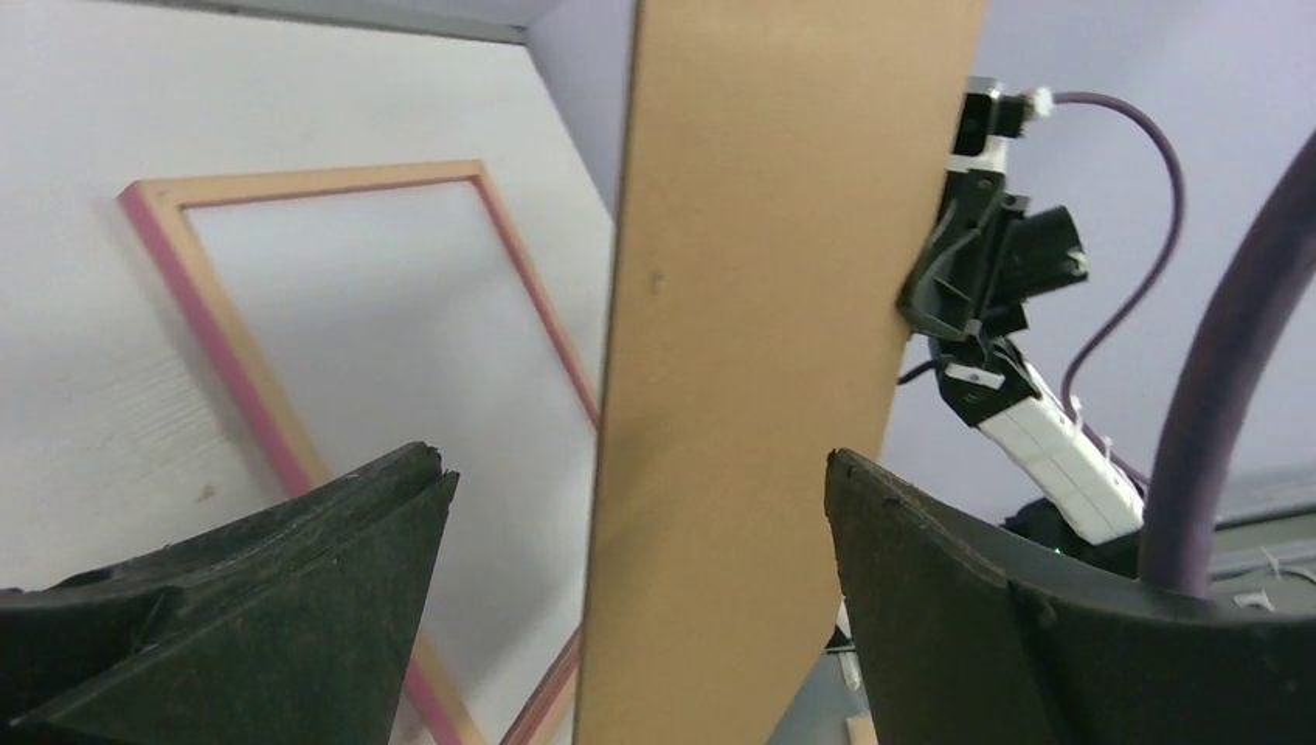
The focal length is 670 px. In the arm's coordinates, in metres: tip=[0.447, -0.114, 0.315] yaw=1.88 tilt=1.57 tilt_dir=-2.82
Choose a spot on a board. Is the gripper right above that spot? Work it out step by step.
Board: at (761, 311)
Going straight down, the gripper lands at: (29, 667)
Offset right in the picture ≈ 0.041 m
Offset up in the picture ≈ 0.072 m
Picture right, in the arm's axes = (cos(yaw), sin(yaw)) = (cos(1.88), sin(1.88)) = (-0.304, 0.953)
Picture up, in the arm's axes = (-sin(yaw), cos(yaw)) = (-0.953, -0.304)
Move = offset right × picture right + offset up × picture up = 0.041 × (-0.304, 0.953) + 0.072 × (-0.953, -0.304) = (-0.081, 0.017) m
Target = tip + move = (0.447, -0.114) + (-0.081, 0.017) = (0.366, -0.097) m
Distance to move = √((-0.081)² + 0.017²) = 0.083 m
Lined up (within 0.02 m)? 0.083 ≥ 0.02, so no
